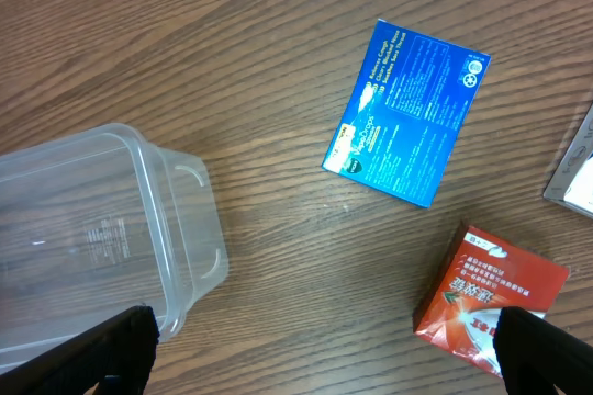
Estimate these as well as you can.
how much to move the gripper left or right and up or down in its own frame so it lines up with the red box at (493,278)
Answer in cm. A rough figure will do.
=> Right by 12cm, down by 8cm
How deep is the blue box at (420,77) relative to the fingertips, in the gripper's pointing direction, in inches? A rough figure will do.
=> About 7in
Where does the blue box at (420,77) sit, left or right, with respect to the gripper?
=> Right
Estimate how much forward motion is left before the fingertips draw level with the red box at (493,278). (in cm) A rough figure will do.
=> About 12cm
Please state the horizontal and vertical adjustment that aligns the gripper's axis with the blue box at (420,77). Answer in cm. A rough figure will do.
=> Right by 7cm, up by 4cm
